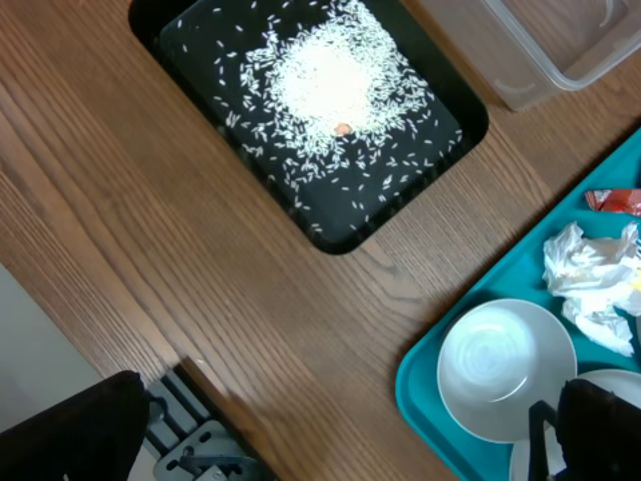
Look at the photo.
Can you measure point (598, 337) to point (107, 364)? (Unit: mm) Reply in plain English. I'd say 426 mm.
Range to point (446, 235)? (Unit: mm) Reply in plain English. Roughly 395 mm from the viewpoint.
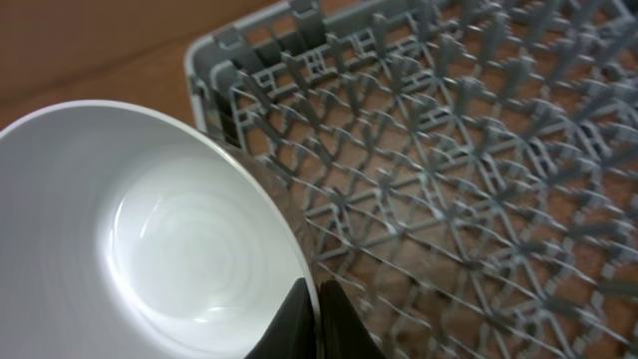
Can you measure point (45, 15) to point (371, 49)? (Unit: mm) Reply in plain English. I'd say 436 mm.
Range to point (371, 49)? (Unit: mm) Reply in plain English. Roughly 417 mm from the viewpoint.
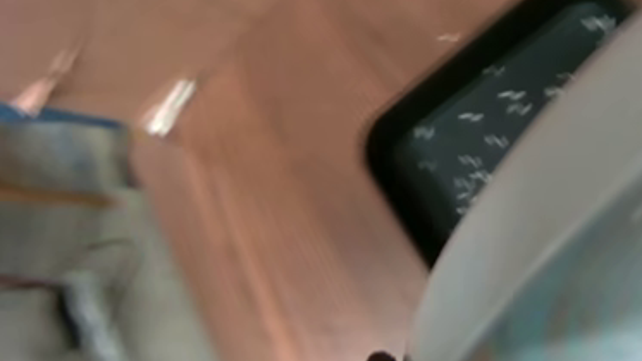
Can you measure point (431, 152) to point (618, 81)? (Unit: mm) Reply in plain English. I'd say 326 mm.
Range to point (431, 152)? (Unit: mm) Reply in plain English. Roughly 380 mm from the viewpoint.
